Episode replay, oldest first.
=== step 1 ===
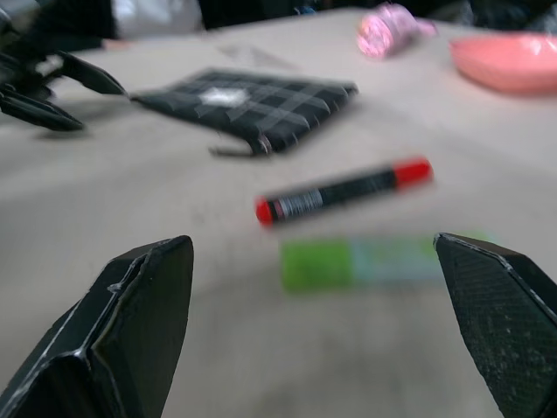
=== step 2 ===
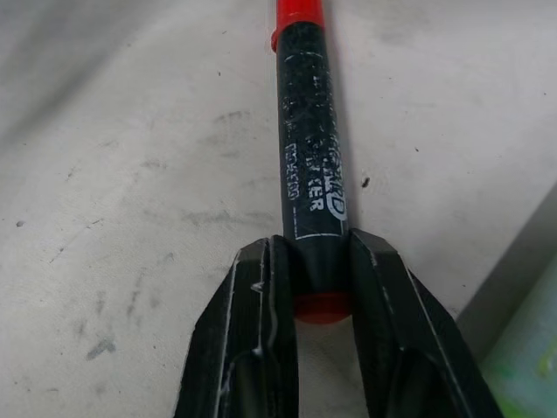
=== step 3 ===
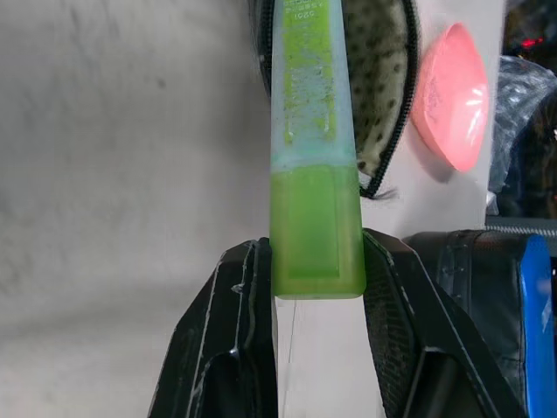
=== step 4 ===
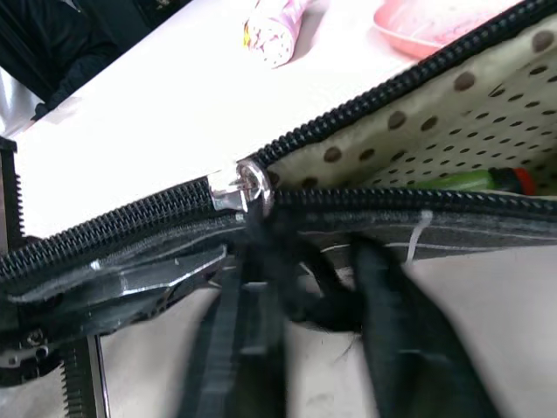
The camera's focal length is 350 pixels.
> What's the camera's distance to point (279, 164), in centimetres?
7.2 cm
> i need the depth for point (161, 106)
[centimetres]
41.3 cm
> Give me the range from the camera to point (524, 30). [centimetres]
7.0 cm
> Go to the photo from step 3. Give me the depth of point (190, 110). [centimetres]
20.7 cm
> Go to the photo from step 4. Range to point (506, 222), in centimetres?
8.0 cm
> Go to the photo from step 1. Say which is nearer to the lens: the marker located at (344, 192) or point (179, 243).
Point (179, 243)
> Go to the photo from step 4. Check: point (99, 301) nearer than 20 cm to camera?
Yes
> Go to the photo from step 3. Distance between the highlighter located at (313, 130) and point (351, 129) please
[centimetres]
1.2 cm
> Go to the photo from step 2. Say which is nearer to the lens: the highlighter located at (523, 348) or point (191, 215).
The highlighter located at (523, 348)
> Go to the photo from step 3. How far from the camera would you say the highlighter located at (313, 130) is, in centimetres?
9.9 cm
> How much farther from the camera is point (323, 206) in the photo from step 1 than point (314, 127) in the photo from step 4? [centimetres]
14.5 cm
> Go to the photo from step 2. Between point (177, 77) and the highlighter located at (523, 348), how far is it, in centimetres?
13.6 cm
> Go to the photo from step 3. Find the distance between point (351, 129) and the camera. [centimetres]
10.2 cm
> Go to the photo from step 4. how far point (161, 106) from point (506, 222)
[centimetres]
40.5 cm
